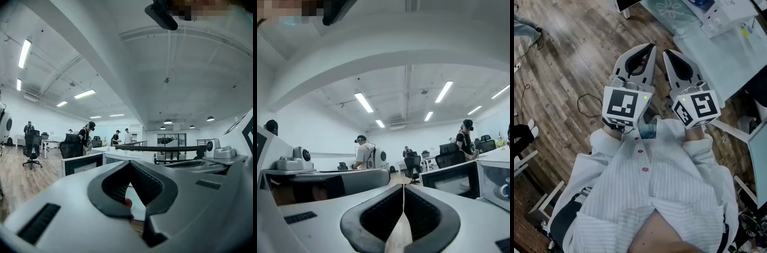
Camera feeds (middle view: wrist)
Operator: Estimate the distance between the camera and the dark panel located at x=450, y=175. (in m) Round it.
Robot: 0.4
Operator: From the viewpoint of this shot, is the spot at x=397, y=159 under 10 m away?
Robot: Yep
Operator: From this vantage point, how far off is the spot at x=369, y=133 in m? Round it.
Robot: 5.8
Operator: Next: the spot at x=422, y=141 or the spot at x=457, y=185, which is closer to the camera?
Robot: spot at x=457, y=185
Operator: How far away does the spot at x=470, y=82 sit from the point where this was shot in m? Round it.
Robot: 2.8
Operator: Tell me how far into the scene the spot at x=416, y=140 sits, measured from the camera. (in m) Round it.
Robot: 5.1
